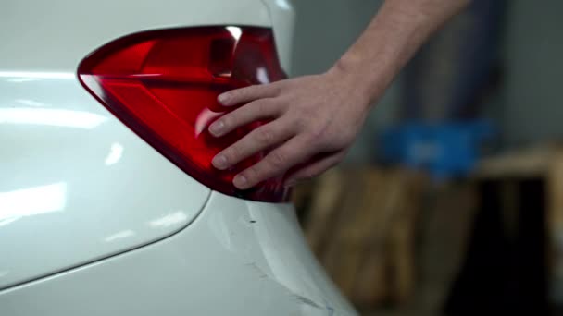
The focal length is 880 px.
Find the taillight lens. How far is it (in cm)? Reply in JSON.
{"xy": [185, 93], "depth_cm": 95.2}
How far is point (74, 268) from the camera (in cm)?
87.1
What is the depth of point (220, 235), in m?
0.929
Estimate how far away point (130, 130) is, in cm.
91.2
